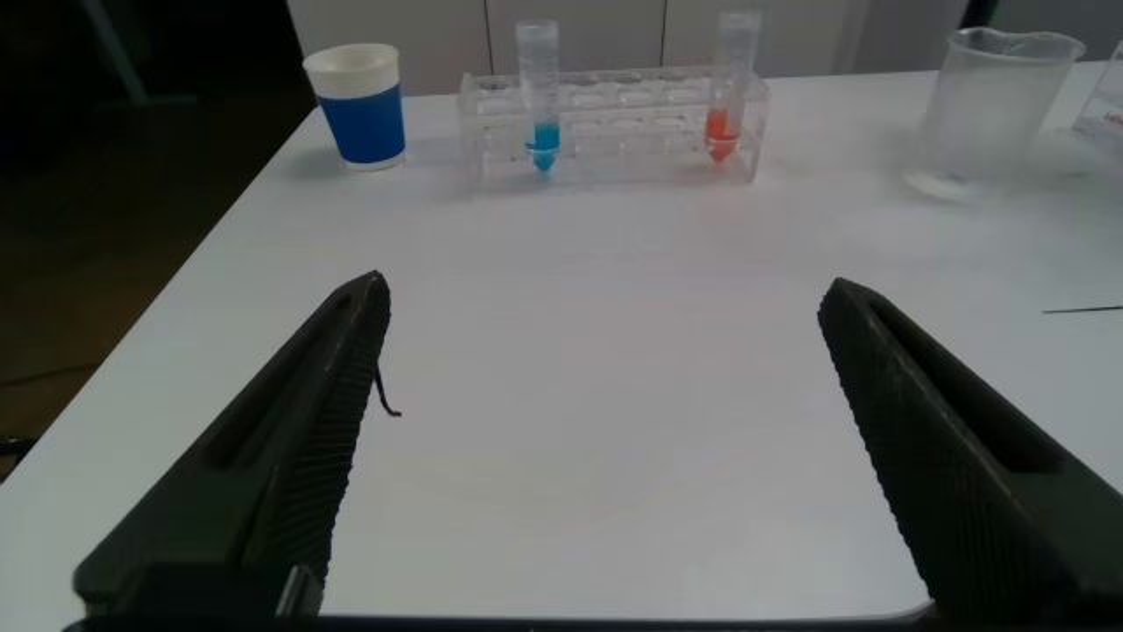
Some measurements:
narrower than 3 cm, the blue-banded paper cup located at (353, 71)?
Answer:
no
